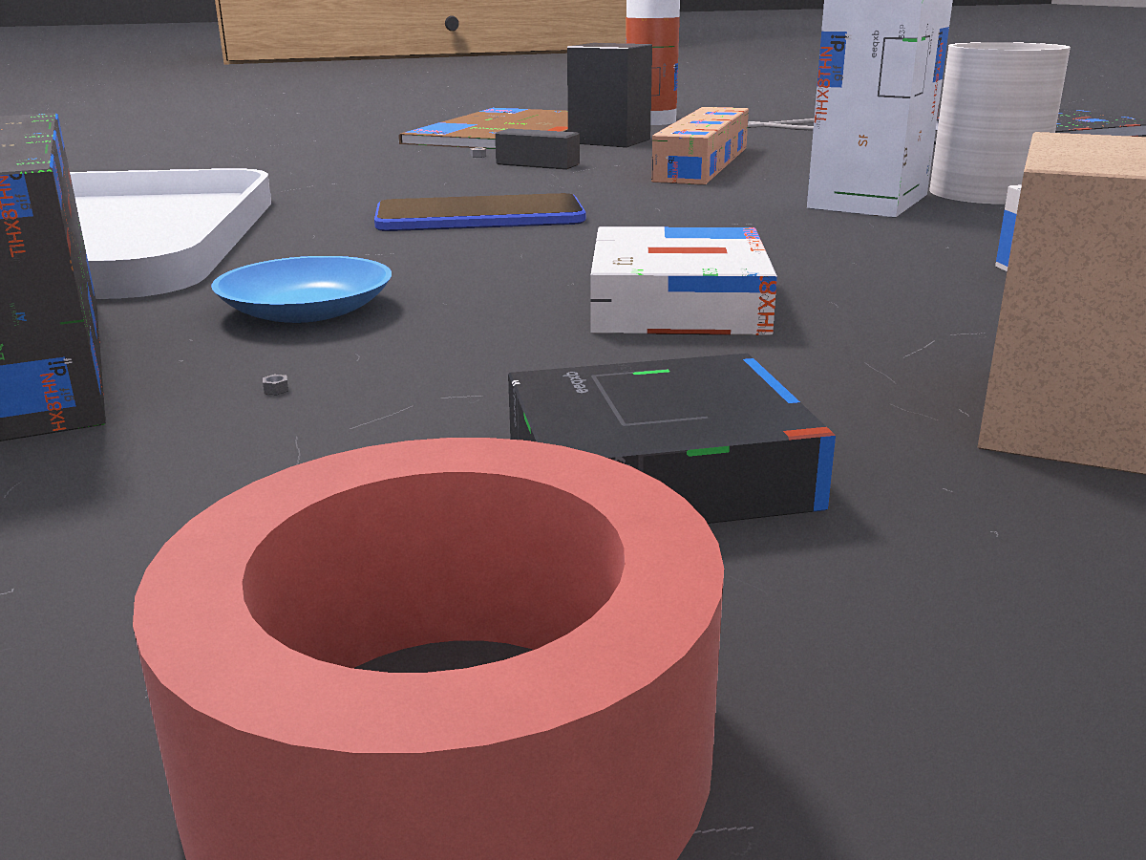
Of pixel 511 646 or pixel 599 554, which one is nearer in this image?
pixel 599 554

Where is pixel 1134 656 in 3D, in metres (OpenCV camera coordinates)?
(0.139, 0.056, 0.254)

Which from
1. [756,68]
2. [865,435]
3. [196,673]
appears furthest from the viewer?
[756,68]

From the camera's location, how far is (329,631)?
24.3 cm

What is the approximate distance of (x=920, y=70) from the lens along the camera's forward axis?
2.206 ft

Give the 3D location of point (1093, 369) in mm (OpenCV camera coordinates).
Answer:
(171, -20, 337)

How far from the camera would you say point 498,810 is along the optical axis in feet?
0.535

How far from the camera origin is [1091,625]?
0.266 metres

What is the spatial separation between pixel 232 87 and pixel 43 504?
4.439ft

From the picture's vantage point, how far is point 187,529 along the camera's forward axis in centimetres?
21.8

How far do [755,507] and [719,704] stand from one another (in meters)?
0.090

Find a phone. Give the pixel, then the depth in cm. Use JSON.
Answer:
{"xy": [478, 212], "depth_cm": 68.7}

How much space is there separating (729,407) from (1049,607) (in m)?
0.110

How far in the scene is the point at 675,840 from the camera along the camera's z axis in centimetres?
19.4

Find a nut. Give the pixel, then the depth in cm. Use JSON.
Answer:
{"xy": [275, 384], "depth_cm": 41.3}

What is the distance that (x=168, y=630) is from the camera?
0.607 feet

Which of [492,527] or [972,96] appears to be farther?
[972,96]

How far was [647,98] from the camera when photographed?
3.290 ft

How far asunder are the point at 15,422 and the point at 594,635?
0.286 meters
